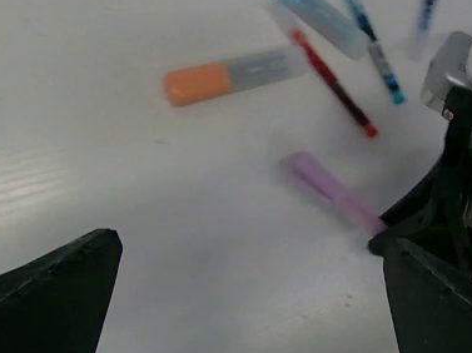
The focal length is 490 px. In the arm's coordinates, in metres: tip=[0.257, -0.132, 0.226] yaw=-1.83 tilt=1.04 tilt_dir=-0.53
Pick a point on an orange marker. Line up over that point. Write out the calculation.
Orange marker: at (197, 84)
Going straight down, the gripper lands at: (133, 240)
Gap right in the picture ≈ 0.038 m
Gap up in the picture ≈ 0.111 m
Picture right, in the arm's axes = (cos(yaw), sin(yaw)) = (cos(-1.83), sin(-1.83)) = (-0.256, -0.967)
Picture up, in the arm's axes = (-sin(yaw), cos(yaw)) = (0.967, -0.256)
Move = gap right × picture right + gap up × picture up = 0.038 × (-0.256, -0.967) + 0.111 × (0.967, -0.256) = (0.098, -0.065) m
Target = tip + move = (0.257, -0.132) + (0.098, -0.065) = (0.355, -0.197) m
Distance to move = √(0.098² + (-0.065)²) = 0.118 m
Lined up before moving (within 0.02 m)? 0.118 ≥ 0.02, so no
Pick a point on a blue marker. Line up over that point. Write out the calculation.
Blue marker: at (425, 23)
Going straight down, the gripper lands at: (133, 240)
Gap right in the picture ≈ 0.258 m
Gap up in the picture ≈ 0.204 m
Picture right, in the arm's axes = (cos(yaw), sin(yaw)) = (cos(-1.83), sin(-1.83)) = (-0.256, -0.967)
Picture up, in the arm's axes = (-sin(yaw), cos(yaw)) = (0.967, -0.256)
Move = gap right × picture right + gap up × picture up = 0.258 × (-0.256, -0.967) + 0.204 × (0.967, -0.256) = (0.131, -0.302) m
Target = tip + move = (0.257, -0.132) + (0.131, -0.302) = (0.388, -0.434) m
Distance to move = √(0.131² + (-0.302)²) = 0.329 m
Lined up before moving (within 0.02 m)? 0.329 ≥ 0.02, so no
